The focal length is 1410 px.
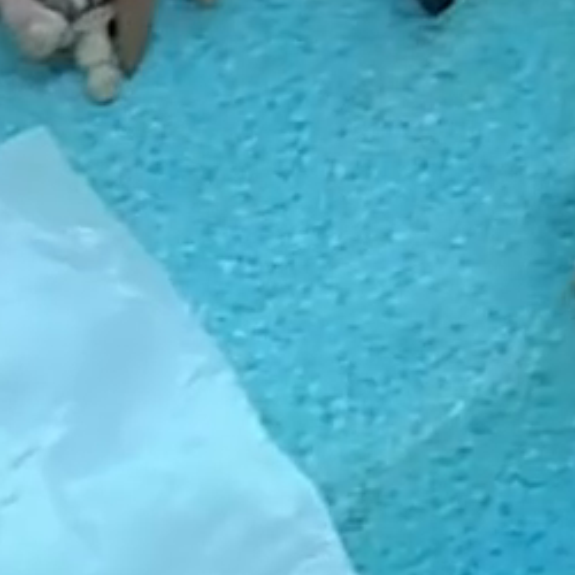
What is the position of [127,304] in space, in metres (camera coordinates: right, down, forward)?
(-0.032, 0.003, 0.284)

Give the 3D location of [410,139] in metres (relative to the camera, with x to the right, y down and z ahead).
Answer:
(0.026, -0.031, 0.300)

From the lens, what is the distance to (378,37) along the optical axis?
30.3 cm

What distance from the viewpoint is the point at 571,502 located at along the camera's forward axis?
28.9 cm

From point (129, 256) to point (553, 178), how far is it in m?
0.090

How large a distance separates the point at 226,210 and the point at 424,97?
0.159 ft

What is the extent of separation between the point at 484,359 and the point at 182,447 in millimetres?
65

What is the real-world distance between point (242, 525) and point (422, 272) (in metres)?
0.064

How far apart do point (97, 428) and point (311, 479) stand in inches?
1.73

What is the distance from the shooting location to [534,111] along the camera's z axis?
0.304 m

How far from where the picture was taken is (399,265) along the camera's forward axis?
0.965 feet

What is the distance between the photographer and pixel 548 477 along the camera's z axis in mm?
290

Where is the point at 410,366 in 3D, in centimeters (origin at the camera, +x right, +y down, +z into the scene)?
(2.5, 1.6, 29.1)

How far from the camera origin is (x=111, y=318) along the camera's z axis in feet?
0.928

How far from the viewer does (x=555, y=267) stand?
0.297 metres

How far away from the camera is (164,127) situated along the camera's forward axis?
11.56 inches

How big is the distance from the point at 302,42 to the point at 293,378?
0.072 metres

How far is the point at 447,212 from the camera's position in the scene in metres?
0.298
